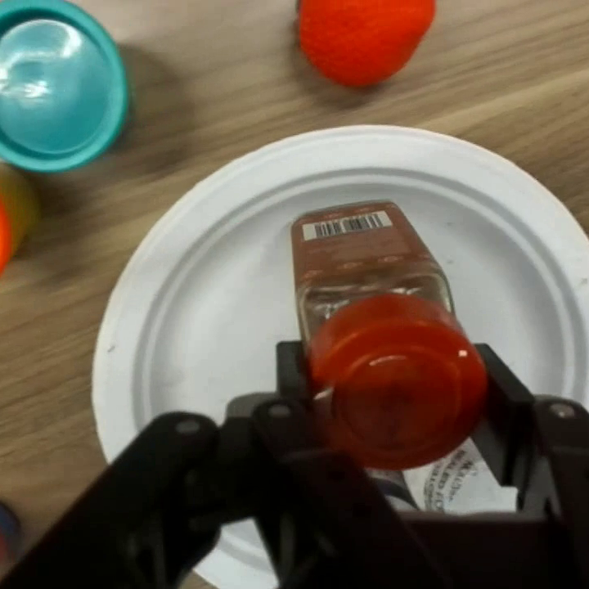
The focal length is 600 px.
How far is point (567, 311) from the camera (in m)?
0.247
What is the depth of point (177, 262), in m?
0.232
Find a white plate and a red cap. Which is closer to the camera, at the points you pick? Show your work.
White plate: at (198, 317), depth ≈ 25.7 cm
Red cap: at (394, 358), depth ≈ 13.9 cm
Depths: 13.9 < 25.7
Closer to the camera: red cap
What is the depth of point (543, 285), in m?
0.247
